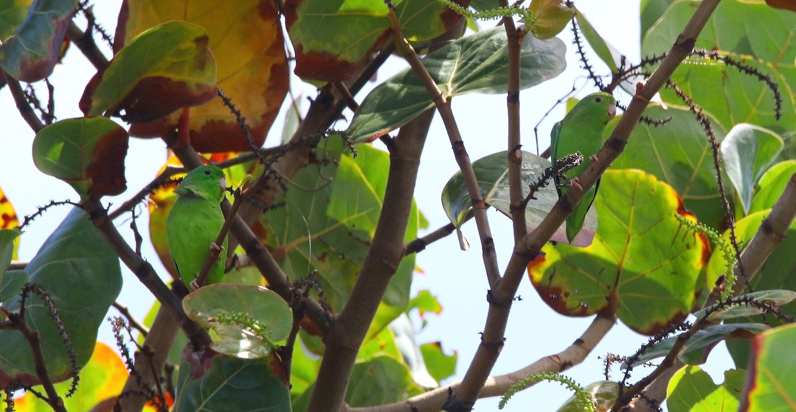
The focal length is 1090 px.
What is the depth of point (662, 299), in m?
0.984
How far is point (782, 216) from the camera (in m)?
0.854
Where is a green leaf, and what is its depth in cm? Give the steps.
Location: (455, 79)
Endpoints: (345, 131), (562, 41)
Size in the image = √((562 - 345)² + (131 - 41)²) = 235 px
Actual size ≈ 19.3 cm
Depth = focal length × actual size / size in the image = 1090 × 19.3 / 235 = 89.5 cm
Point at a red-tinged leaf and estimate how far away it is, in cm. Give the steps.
Location: (628, 258)
Endpoints: (546, 302), (693, 218)
Size in the image = √((693 - 546)² + (302 - 218)²) = 169 px
Actual size ≈ 15.3 cm
Depth = focal length × actual size / size in the image = 1090 × 15.3 / 169 = 98.7 cm
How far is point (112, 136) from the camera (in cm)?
80.1
